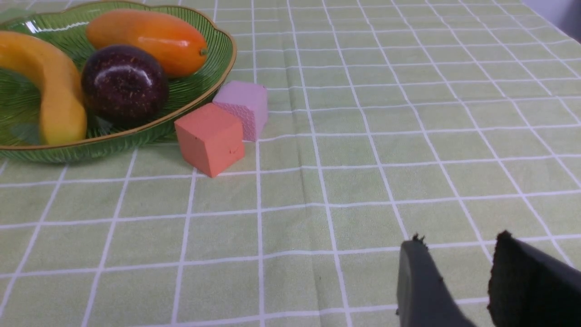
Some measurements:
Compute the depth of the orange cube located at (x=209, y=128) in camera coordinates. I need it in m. It's 0.316 m away.
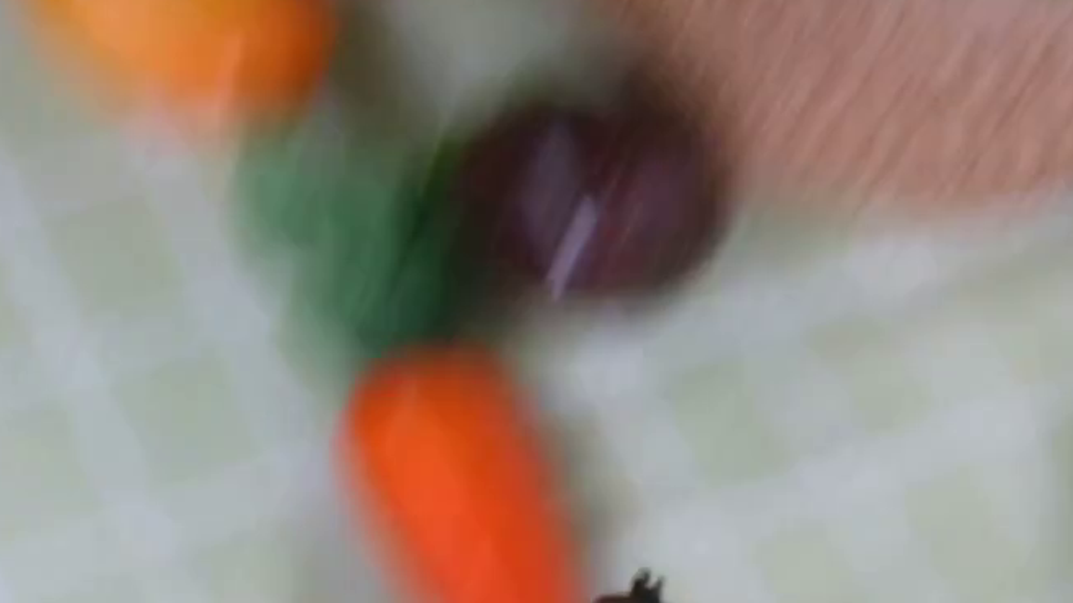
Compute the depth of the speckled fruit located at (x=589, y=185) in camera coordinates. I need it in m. It's 0.313 m away.
